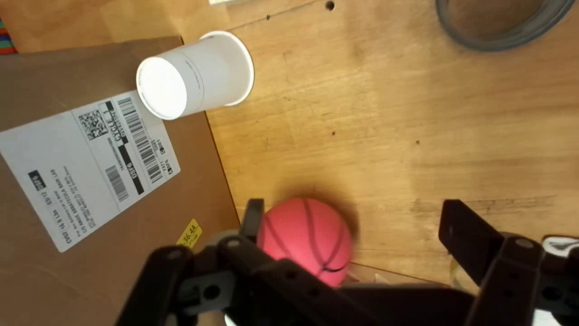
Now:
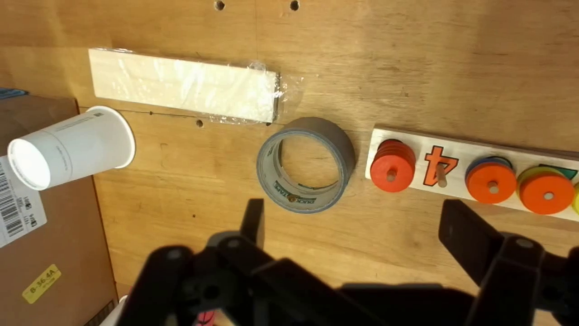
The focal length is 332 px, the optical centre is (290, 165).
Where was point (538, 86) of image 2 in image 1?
out of view
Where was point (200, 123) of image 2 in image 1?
[330, 4]
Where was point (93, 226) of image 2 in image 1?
[219, 180]
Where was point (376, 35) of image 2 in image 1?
out of view
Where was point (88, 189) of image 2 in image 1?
[209, 139]
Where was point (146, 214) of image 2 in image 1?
[275, 151]
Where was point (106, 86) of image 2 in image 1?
out of view
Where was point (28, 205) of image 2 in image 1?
[162, 150]
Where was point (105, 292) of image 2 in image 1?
hidden
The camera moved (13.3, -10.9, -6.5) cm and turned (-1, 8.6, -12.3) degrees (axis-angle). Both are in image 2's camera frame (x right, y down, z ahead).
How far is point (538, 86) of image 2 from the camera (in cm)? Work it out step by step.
In image 1: out of view, so can't triangulate
Depth by eye ≈ 28.1 cm
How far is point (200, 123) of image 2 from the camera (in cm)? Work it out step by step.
In image 1: (330, 4)
Lens distortion: small
Corrected for the turn = (330, 4) rotated by (1, -8.6, 12.3) degrees = (314, 6)
Shift in y = 6 − 123 = -117 px
Pixels from centre = 6 − 165 = -159 px
Depth = (focal length × move down − pixels from centre × move ahead) / shift = (332 × (-10.9) − (-159) × (-6.5)) / (-117) = (-3618.8 − 1033.5) / (-117) = -4652.3 / (-117) = 39.8 cm
